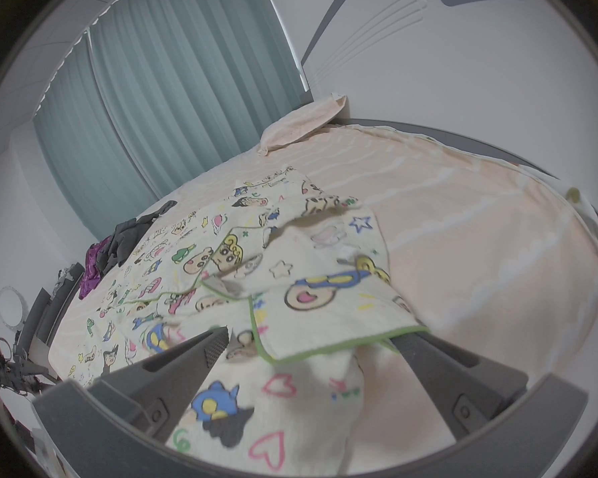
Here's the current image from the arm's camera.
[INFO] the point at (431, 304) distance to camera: 91 mm.
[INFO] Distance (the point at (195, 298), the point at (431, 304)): 213 mm.
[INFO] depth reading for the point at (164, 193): 1506 mm.
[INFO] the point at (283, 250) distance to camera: 168 mm.
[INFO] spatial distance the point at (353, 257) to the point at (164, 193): 2048 mm.
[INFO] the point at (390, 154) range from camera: 274 mm.
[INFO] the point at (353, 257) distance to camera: 132 mm.
